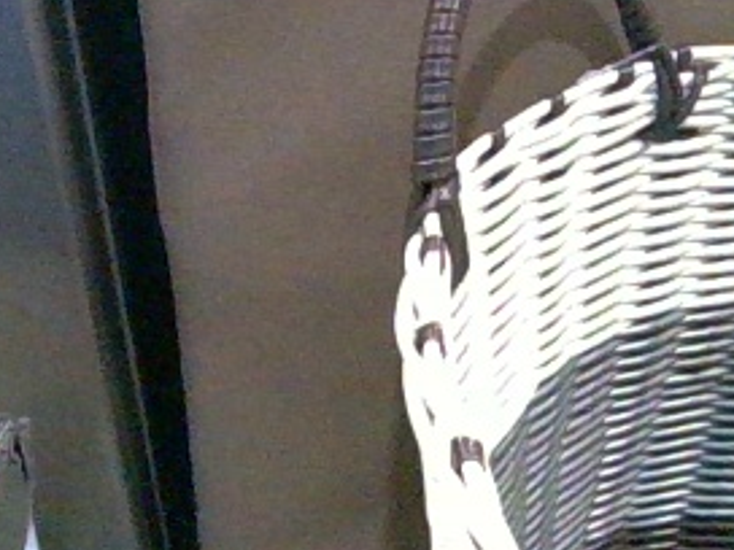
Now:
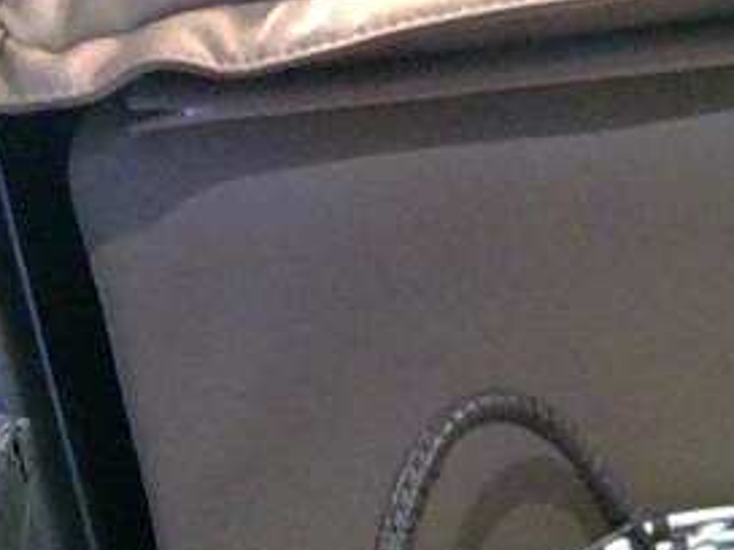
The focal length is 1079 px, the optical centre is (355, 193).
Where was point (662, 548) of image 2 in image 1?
[684, 77]
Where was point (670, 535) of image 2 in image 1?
[692, 65]
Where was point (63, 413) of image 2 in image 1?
out of view
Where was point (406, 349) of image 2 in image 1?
out of view
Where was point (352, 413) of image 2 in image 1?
out of view
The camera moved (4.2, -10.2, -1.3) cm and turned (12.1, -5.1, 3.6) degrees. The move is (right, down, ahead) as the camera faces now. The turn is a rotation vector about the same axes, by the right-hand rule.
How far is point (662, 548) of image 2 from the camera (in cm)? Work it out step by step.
Match in image 1: (684, 77)
Lens distortion: small
With the camera's turn undone = (684, 77) rotated by (-12.1, 5.1, -3.6) degrees = (790, 281)
Parallax in y = 281 − 548 = -267 px
Pixels from centre = 281 − 193 = 88 px
Depth = (focal length × move down − pixels from centre × move ahead) ÷ parallax = (1079 × (-10.2) − 88 × (-1.3)) ÷ (-267) = (-11005.8 − (-114.4)) ÷ (-267) = -10891.4 ÷ (-267) = 40.8 cm
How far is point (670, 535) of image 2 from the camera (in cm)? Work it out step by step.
Match in image 1: (692, 65)
Lens distortion: small
With the camera's turn undone = (692, 65) rotated by (-12.1, 5.1, -3.6) degrees = (797, 269)
Parallax in y = 269 − 535 = -266 px
Pixels from centre = 269 − 193 = 76 px
Depth = (focal length × move down − pixels from centre × move ahead) ÷ parallax = (1079 × (-10.2) − 76 × (-1.3)) ÷ (-266) = (-11005.8 − (-98.8)) ÷ (-266) = -10907 ÷ (-266) = 41.0 cm
